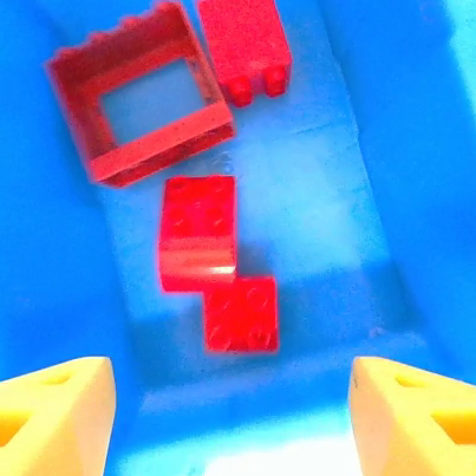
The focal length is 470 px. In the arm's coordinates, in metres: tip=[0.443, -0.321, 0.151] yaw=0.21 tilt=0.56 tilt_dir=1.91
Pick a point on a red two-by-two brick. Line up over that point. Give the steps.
Red two-by-two brick: at (199, 219)
Going straight down, the gripper lands at: (250, 317)
Gap right in the picture ≈ -0.021 m
Gap up in the picture ≈ 0.040 m
Picture right, in the arm's axes = (cos(yaw), sin(yaw)) = (cos(0.21), sin(0.21)) = (0.978, 0.208)
Picture up, in the arm's axes = (-sin(yaw), cos(yaw)) = (-0.208, 0.978)
Move = gap right · picture right + gap up · picture up = -0.021 · (0.978, 0.208) + 0.040 · (-0.208, 0.978) = (-0.029, 0.035) m
Goal = tip + move = (0.443, -0.321) + (-0.029, 0.035) = (0.414, -0.286) m
Distance to move = √((-0.029)² + 0.035²) = 0.045 m
Lined up before the move (within 0.02 m)? 0.045 ≥ 0.02, so no
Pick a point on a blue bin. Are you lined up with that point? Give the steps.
Blue bin: at (416, 196)
Going straight down, the gripper lands at: (250, 317)
Gap right in the picture ≈ 0.058 m
Gap up in the picture ≈ 0.045 m
Picture right, in the arm's axes = (cos(yaw), sin(yaw)) = (cos(0.21), sin(0.21)) = (0.978, 0.208)
Picture up, in the arm's axes = (-sin(yaw), cos(yaw)) = (-0.208, 0.978)
Move = gap right · picture right + gap up · picture up = 0.058 · (0.978, 0.208) + 0.045 · (-0.208, 0.978) = (0.047, 0.056) m
Goal = tip + move = (0.443, -0.321) + (0.047, 0.056) = (0.490, -0.265) m
Distance to move = √(0.047² + 0.056²) = 0.073 m
Lined up (within 0.02 m)? 0.073 ≥ 0.02, so no
